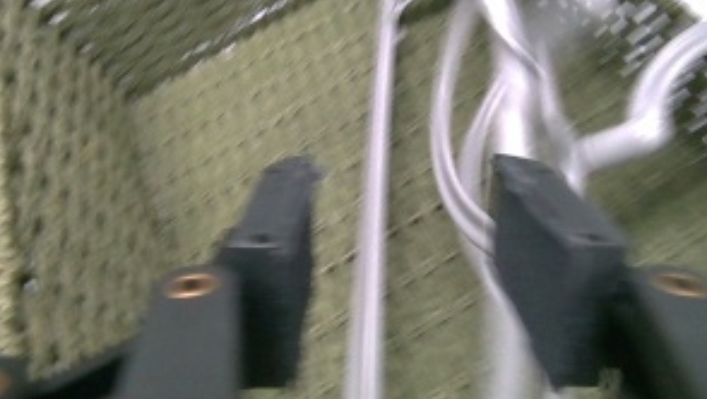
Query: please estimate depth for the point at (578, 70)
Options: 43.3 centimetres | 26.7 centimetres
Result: 26.7 centimetres
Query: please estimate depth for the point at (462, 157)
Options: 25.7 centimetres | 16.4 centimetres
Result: 25.7 centimetres
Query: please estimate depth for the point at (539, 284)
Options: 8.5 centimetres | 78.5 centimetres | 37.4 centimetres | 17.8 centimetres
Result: 8.5 centimetres
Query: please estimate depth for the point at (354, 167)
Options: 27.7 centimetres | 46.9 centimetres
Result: 27.7 centimetres
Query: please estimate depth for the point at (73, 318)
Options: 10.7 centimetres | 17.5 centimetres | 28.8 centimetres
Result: 17.5 centimetres
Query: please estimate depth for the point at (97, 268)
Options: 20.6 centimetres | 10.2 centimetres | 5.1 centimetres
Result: 20.6 centimetres
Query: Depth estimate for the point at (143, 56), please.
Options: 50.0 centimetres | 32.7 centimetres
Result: 32.7 centimetres
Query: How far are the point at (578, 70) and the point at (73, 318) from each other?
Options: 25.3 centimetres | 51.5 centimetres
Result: 25.3 centimetres
